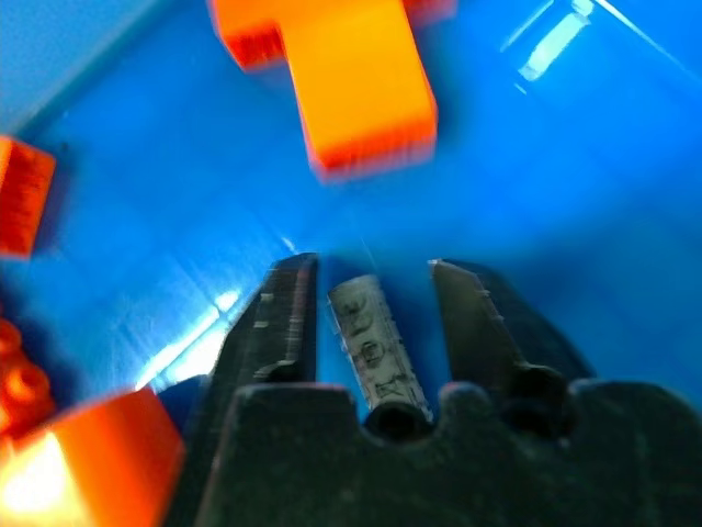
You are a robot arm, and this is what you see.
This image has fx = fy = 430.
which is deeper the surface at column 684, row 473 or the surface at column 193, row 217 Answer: the surface at column 193, row 217
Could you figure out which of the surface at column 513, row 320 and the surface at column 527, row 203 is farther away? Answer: the surface at column 527, row 203
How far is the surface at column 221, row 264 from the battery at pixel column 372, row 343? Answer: 4.8 cm
